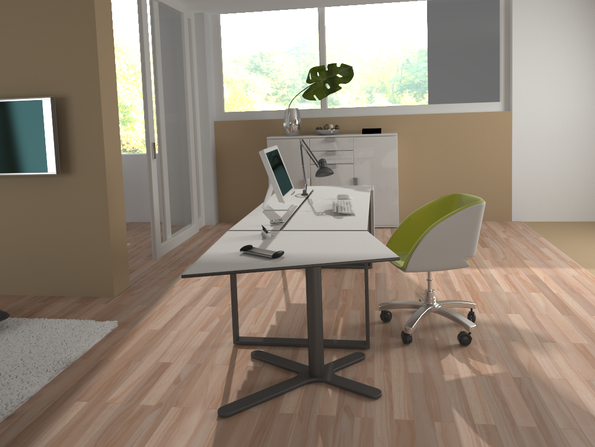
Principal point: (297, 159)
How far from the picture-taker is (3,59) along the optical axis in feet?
12.8

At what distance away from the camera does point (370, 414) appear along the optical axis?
229cm

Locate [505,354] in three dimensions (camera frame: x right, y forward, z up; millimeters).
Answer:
(1141, 2800, -1064)

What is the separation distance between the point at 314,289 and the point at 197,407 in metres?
0.77

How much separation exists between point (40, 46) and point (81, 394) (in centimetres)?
254

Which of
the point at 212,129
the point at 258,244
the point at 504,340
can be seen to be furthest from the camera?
the point at 212,129

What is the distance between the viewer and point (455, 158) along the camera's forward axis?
6116 millimetres

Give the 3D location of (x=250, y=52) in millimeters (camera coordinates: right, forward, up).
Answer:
(-600, 6482, 1367)

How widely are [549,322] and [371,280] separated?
1.35 metres

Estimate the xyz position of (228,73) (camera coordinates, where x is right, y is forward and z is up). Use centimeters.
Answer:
(-89, 655, 111)

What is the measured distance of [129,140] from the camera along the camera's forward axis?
13287 millimetres

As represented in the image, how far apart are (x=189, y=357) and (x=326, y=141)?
342cm

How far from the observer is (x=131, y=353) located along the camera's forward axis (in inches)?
117

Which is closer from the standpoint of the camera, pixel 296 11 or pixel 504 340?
pixel 504 340

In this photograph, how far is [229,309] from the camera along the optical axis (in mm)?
3603

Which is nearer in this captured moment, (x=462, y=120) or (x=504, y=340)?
(x=504, y=340)

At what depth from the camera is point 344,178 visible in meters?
5.96

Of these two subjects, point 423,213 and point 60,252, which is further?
point 60,252

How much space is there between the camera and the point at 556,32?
581 centimetres

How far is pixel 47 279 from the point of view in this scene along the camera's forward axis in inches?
158

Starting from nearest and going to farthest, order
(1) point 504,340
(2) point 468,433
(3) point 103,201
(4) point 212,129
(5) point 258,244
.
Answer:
(2) point 468,433 → (5) point 258,244 → (1) point 504,340 → (3) point 103,201 → (4) point 212,129

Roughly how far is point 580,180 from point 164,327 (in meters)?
4.97

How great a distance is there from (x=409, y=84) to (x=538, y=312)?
3452 mm
